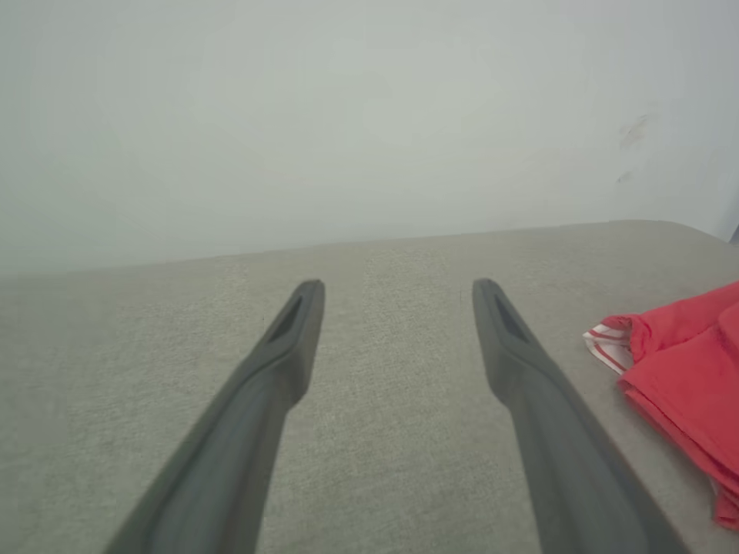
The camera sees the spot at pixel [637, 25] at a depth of 56.0 cm.
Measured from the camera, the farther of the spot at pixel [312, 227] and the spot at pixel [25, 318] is the spot at pixel [312, 227].
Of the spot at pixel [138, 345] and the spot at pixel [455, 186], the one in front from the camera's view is the spot at pixel [138, 345].
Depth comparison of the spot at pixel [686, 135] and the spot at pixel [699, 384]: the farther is the spot at pixel [686, 135].
